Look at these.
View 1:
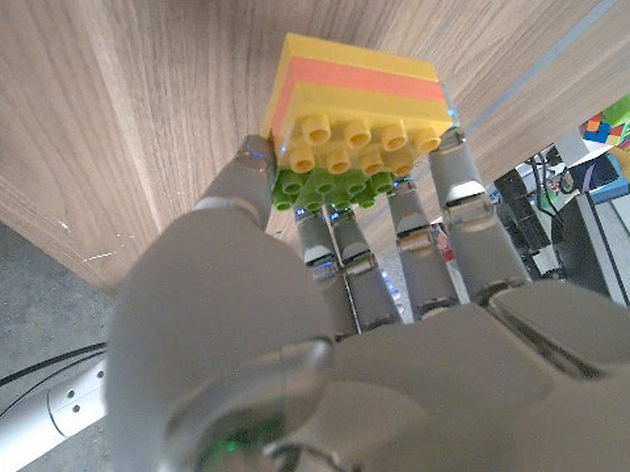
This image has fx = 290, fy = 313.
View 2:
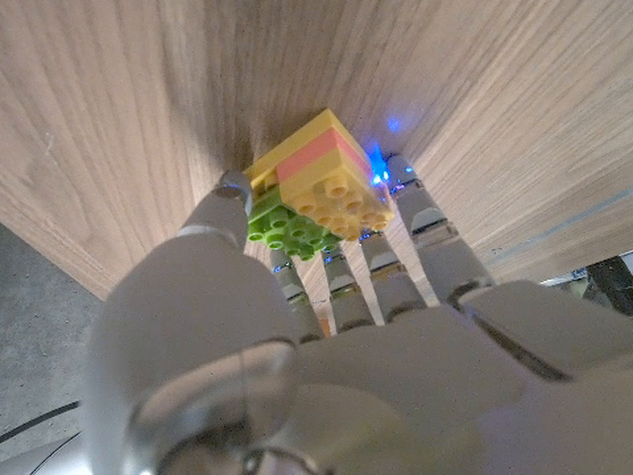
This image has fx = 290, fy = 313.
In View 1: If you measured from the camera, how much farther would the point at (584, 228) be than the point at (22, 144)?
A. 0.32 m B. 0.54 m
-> B
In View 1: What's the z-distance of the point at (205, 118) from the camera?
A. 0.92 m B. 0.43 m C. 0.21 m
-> C
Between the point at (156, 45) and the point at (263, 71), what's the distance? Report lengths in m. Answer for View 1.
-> 0.06 m
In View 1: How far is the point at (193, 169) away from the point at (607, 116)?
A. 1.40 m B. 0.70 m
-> B
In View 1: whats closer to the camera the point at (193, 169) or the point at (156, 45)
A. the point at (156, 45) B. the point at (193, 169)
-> A
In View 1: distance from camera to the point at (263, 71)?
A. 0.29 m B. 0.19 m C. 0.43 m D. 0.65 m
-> B
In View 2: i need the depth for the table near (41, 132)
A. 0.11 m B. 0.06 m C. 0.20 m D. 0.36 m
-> A
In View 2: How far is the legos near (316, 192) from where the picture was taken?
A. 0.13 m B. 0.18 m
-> A
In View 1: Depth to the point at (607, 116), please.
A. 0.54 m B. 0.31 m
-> A
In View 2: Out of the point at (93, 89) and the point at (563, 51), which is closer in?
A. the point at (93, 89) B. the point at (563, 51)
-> A
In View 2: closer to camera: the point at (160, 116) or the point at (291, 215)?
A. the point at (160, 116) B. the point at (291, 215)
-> A
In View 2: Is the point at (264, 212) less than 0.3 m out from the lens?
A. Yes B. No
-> A
